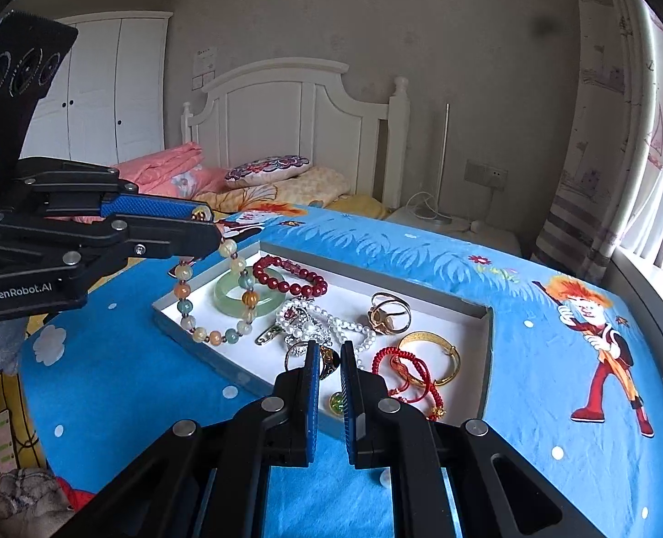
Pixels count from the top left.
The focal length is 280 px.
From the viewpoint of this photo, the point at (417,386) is 20 centimetres away.
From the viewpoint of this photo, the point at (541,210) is 90 centimetres away.
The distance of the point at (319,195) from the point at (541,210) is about 91 centimetres.
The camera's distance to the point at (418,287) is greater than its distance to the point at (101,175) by 17 centimetres.
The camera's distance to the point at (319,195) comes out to 107 centimetres.
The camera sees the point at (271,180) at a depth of 104 centimetres.
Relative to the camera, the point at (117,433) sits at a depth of 14 centimetres.
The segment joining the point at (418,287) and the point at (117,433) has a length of 31 centimetres.
